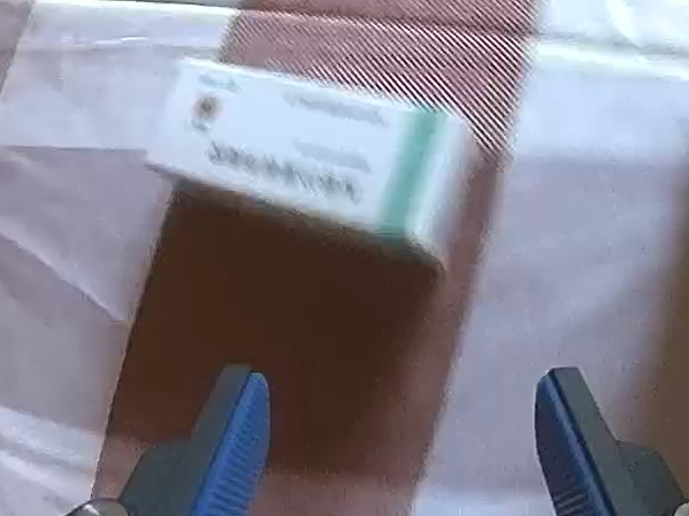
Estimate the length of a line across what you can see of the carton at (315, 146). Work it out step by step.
True size ≈ 3.8 cm
Edges: (294, 212), (335, 85)
Size in pixels = √((335 - 294)² + (212 - 85)²) = 133 px
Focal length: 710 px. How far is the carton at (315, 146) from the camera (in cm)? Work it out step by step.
Depth = focal length · true size / size in pixels = 710 · 3.8 / 133 = 20.3 cm
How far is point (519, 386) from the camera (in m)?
0.194
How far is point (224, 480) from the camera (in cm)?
9.4
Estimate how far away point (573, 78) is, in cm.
21.4
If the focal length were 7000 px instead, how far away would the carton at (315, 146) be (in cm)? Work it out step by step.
Depth = focal length · true size / size in pixels = 7000 · 3.8 / 133 = 200.0 cm
